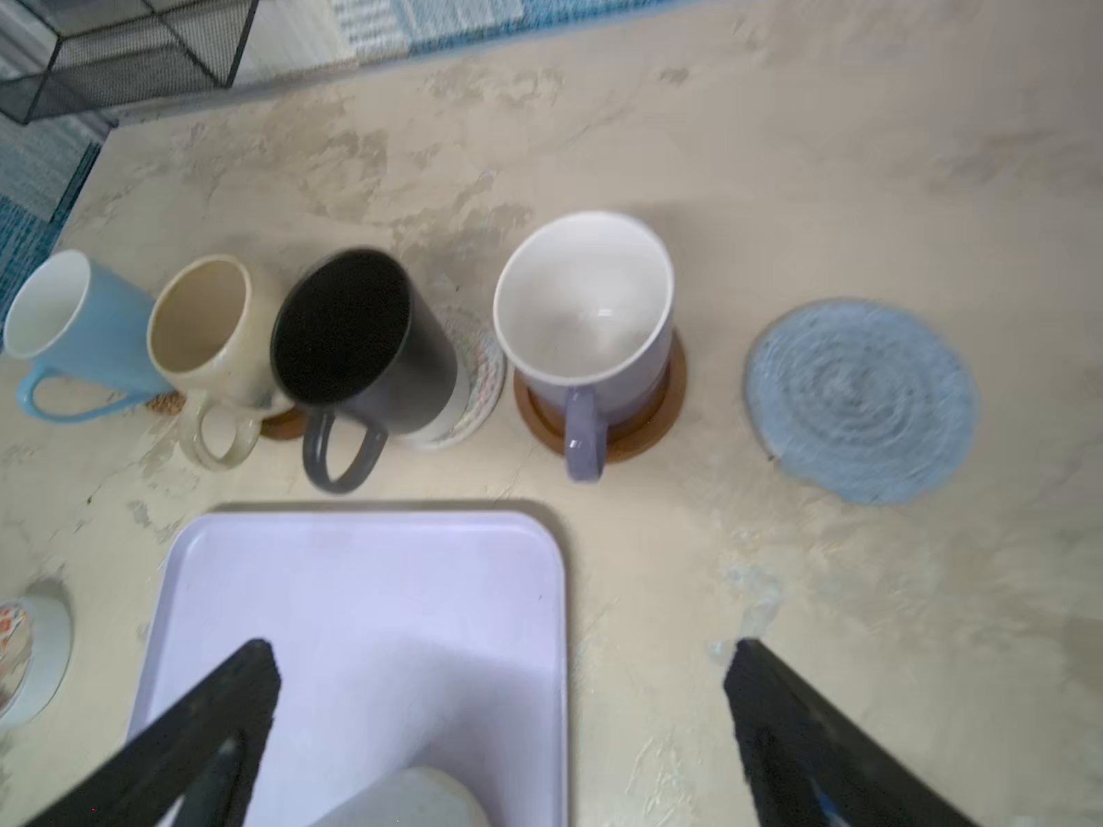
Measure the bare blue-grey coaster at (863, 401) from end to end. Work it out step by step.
Actual size ≈ 10.9 cm
Edge pixels: (818, 485), (902, 309)
Size in the image = sqrt((902 - 818)^2 + (485 - 309)^2) = 195 px
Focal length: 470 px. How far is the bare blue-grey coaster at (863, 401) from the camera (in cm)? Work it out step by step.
Distance = focal length * actual size / size in the image = 470 * 10.9 / 195 = 26.3 cm
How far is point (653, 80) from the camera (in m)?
0.38
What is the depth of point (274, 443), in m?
0.38
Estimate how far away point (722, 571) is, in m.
0.26
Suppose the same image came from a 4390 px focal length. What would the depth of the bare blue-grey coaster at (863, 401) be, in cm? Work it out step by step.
Distance = focal length * actual size / size in the image = 4390 * 10.9 / 195 = 245.4 cm
